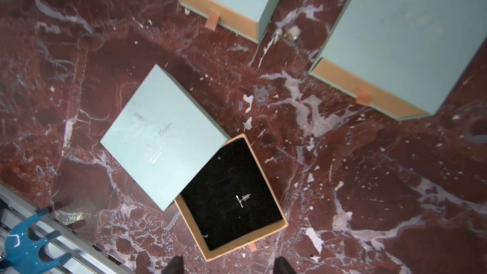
**In an upside-down mirrored copy of this picture, flipped only top to bottom, which half holds the part of the box @ (400, 48): right or left?**
right

**Would the box @ (400, 48) be left of centre in a horizontally flipped copy of this image?**
yes

**If a conveyor moved the marble @ (384, 183) sideways until it reached the gripper, would it carry the marble @ (384, 183) left or right in the camera image?**
left

